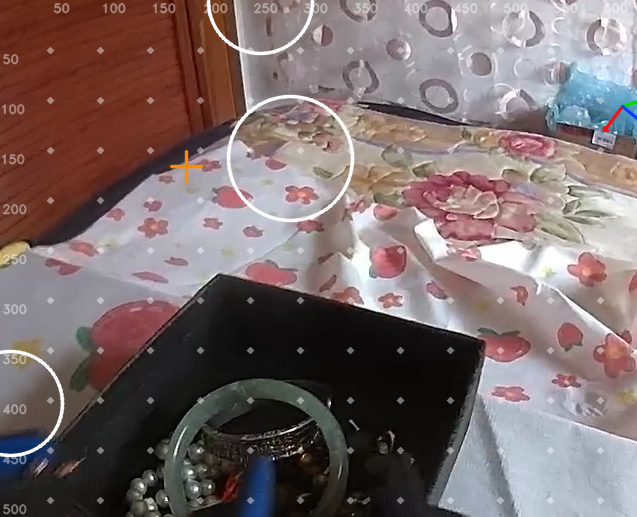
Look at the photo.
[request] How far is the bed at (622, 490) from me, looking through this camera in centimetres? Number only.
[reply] 17.8
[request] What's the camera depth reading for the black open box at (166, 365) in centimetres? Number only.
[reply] 20.9
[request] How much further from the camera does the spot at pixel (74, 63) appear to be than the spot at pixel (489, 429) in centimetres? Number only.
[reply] 68.7
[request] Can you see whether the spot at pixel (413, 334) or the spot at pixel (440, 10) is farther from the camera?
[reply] spot at pixel (440, 10)
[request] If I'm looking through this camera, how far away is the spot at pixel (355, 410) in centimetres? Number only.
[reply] 21.7
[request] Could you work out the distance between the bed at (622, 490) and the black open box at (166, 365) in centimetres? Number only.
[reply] 20.9
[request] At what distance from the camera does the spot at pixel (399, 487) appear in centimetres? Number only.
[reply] 10.1
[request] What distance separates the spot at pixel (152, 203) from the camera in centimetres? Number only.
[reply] 88.7
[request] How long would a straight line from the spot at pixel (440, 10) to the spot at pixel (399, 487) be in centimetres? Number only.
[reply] 194.8
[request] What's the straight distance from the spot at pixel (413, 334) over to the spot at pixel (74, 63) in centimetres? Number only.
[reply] 98.6
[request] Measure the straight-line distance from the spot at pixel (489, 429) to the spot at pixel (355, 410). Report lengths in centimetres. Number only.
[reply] 6.4
